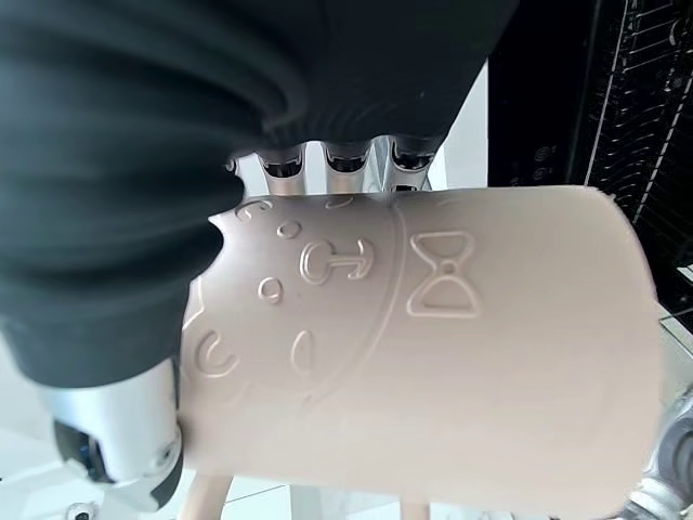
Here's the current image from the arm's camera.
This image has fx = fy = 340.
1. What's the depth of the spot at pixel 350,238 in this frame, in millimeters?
90 mm
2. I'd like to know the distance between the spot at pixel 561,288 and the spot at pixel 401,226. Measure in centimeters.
3.9 cm
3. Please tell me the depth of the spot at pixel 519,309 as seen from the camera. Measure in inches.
3.1 in
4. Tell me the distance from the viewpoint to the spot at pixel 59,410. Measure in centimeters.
6.5 cm
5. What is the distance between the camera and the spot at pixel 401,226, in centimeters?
9.0 cm
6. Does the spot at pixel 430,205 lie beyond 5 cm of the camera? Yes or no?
yes
